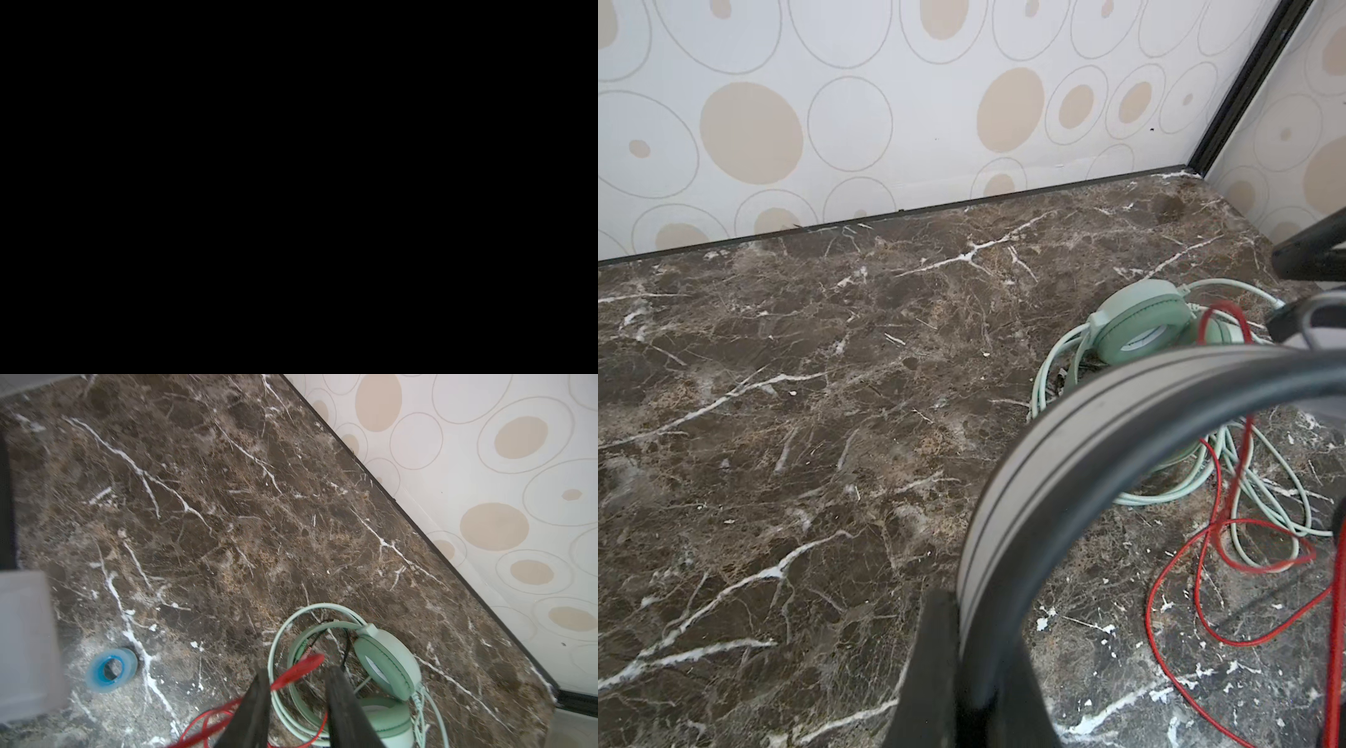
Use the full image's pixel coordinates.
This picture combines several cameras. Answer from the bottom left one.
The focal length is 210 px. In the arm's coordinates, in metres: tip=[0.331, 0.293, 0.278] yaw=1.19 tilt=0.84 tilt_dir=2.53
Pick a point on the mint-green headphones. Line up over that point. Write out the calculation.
Mint-green headphones: pixel (385, 662)
Spot straight below the gripper: (255, 649)
Offset right in the image ≈ 0.173 m
Offset up in the image ≈ -0.015 m
Image right, in the arm's axes = (cos(yaw), sin(yaw)) = (cos(1.19), sin(1.19)) = (0.372, 0.928)
Image up, in the arm's axes = (-sin(yaw), cos(yaw)) = (-0.928, 0.372)
Move = offset right · image right + offset up · image up = 0.173 · (0.372, 0.928) + (-0.015) · (-0.928, 0.372) = (0.078, 0.155) m
Target = tip + move = (0.331, 0.293) + (0.078, 0.155) = (0.409, 0.448) m
Length of the move = √(0.078² + 0.155²) = 0.174 m
Lined up before the move (within 0.02 m)? 0.174 ≥ 0.02, so no
